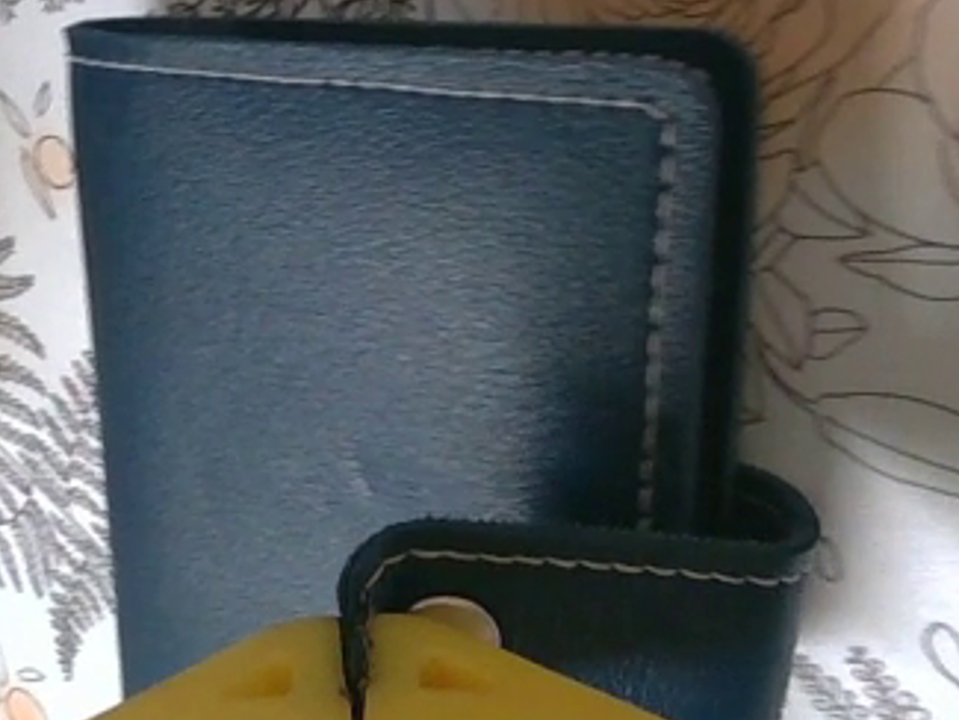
Taken left-right from the claw, the wallet at (420,270) is located 0.6 centimeters right.
Counting only the direction the gripper points, the wallet at (420,270) is ahead of the jaw tips by 2.6 centimeters.
